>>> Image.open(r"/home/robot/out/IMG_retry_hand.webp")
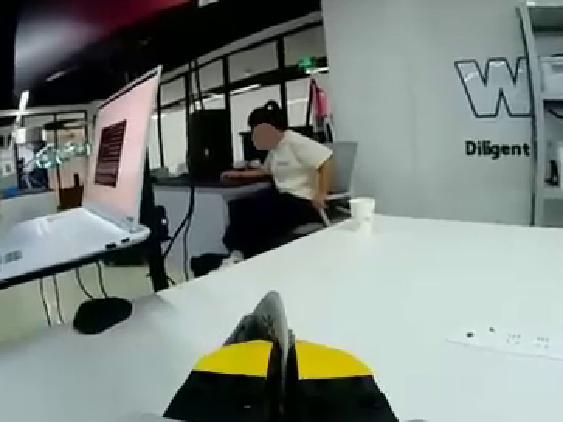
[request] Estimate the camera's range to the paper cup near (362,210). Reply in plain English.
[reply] Close to 0.84 m.
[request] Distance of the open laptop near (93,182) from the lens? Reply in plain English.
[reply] Around 0.59 m.
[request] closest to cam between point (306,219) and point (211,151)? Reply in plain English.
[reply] Point (306,219) is in front.
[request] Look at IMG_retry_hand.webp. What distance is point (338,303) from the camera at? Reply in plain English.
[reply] Its depth is about 0.48 m.
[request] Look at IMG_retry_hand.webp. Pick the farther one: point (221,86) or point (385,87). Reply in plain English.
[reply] Point (221,86) is the farther one.
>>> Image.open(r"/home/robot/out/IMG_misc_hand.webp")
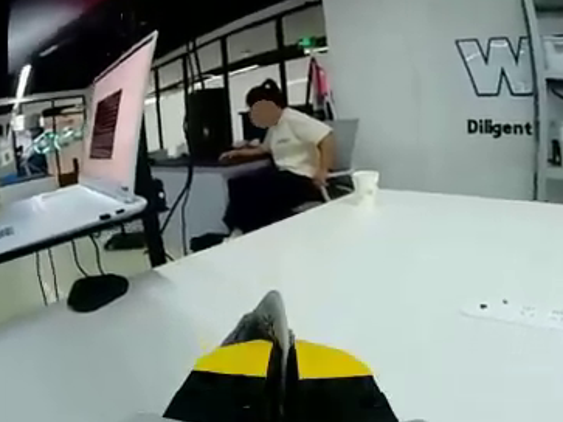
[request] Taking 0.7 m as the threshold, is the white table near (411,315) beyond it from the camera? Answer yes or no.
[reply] No
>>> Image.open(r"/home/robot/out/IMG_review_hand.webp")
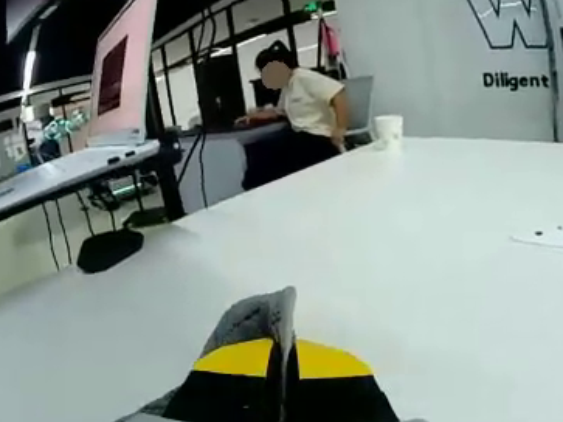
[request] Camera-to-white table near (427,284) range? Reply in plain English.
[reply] It's 0.25 m away.
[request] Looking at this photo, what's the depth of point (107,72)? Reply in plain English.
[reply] 0.48 m.
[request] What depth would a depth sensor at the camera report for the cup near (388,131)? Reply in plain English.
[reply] Looks like 0.75 m.
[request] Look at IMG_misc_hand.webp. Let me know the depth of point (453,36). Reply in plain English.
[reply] Roughly 1.99 m.
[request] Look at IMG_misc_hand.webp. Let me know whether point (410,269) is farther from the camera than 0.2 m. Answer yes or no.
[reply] Yes
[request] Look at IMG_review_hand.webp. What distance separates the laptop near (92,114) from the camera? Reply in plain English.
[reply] I'd say 0.56 m.
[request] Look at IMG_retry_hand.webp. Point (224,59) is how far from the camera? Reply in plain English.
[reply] The depth is 4.37 m.
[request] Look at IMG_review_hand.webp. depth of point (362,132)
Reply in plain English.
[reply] The depth is 2.00 m.
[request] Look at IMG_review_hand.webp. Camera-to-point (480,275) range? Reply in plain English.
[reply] Roughly 0.24 m from the viewpoint.
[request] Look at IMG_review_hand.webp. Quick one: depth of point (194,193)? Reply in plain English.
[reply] Close to 2.45 m.
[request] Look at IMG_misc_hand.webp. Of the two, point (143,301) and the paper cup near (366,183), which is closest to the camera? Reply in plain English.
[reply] Point (143,301) is closest.
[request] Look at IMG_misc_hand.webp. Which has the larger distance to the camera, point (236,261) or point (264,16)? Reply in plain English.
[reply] I'd go with point (264,16).
